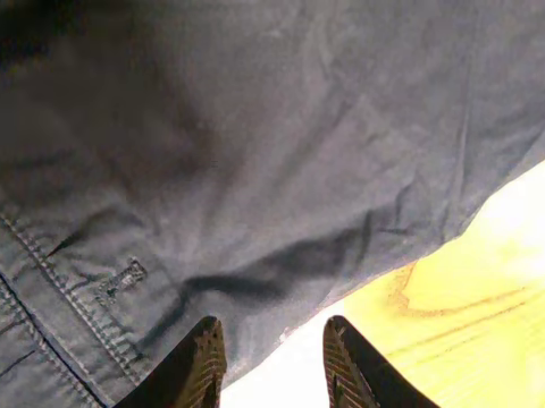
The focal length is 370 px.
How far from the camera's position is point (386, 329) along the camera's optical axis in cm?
22.1

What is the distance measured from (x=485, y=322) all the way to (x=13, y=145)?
0.289m

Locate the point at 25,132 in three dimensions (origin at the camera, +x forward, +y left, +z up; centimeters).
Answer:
(14.4, 9.7, 2.8)

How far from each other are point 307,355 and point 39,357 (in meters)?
0.129

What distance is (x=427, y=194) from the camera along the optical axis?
21.5 cm

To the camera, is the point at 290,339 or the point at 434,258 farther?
the point at 434,258

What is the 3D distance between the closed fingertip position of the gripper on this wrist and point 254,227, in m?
0.089

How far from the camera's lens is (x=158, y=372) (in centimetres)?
6.4

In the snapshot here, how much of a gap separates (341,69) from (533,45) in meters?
0.140

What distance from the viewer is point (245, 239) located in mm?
180

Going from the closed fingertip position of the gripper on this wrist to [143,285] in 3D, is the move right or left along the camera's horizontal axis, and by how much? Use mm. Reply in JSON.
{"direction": "left", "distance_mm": 57}

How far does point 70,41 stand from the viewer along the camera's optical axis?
0.469 feet

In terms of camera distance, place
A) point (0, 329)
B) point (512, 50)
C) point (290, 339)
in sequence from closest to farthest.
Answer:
point (0, 329), point (290, 339), point (512, 50)

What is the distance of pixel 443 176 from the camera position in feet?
0.714

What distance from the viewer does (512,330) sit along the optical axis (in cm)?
26.2

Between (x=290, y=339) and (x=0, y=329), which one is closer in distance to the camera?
(x=0, y=329)

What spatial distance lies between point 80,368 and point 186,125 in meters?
0.115

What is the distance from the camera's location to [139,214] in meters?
0.162

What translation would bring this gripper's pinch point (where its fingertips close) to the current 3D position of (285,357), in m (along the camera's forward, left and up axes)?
(0.104, -0.008, -0.049)

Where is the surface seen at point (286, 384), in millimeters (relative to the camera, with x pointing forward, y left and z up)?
(202, -8, -100)

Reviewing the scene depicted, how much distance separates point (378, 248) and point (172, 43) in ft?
0.483

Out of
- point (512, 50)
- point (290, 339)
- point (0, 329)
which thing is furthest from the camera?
point (512, 50)

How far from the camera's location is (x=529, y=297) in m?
0.263

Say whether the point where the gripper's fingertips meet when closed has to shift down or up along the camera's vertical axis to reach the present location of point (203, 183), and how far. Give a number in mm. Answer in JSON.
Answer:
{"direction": "up", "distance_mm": 44}

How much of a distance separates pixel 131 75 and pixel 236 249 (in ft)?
0.297

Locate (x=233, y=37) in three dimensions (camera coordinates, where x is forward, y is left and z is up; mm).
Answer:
(165, 18, 75)

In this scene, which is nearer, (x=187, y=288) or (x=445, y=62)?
(x=187, y=288)
